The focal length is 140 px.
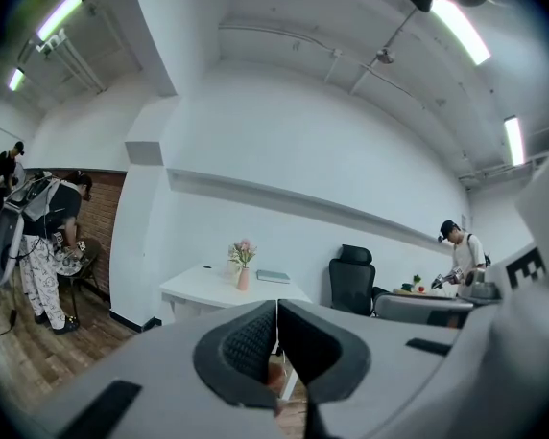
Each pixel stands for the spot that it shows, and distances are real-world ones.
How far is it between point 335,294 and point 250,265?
0.773m

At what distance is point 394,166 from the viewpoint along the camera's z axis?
1385 mm

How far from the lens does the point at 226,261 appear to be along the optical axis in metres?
1.165

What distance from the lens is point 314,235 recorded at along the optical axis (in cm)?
130.1

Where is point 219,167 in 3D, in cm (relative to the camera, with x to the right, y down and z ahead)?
(-43.9, -42.2, 108.6)

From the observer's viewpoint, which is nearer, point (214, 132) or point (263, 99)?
point (214, 132)

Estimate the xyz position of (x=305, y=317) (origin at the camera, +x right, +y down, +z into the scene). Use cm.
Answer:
(1.8, 5.7, 7.3)

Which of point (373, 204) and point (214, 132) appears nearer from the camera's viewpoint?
point (214, 132)

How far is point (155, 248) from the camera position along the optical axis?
1.017 m

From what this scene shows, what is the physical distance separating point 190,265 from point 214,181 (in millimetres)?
775

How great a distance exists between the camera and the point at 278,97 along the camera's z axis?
1.250 meters

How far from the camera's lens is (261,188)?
122.7cm

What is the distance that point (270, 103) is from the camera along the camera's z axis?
1.226 metres

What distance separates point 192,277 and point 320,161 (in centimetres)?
133.4

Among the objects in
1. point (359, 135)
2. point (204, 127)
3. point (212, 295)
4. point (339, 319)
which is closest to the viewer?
point (339, 319)

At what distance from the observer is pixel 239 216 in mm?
1225

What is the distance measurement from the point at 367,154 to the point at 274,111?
3.435 ft

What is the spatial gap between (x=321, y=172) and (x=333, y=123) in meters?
0.637

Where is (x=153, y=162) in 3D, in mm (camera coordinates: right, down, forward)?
(-1016, -492, 968)

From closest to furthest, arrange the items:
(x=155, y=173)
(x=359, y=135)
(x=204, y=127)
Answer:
(x=155, y=173) < (x=204, y=127) < (x=359, y=135)

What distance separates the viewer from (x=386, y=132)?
1442 millimetres

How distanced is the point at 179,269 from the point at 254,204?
2.899ft

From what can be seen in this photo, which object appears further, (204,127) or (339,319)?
(204,127)
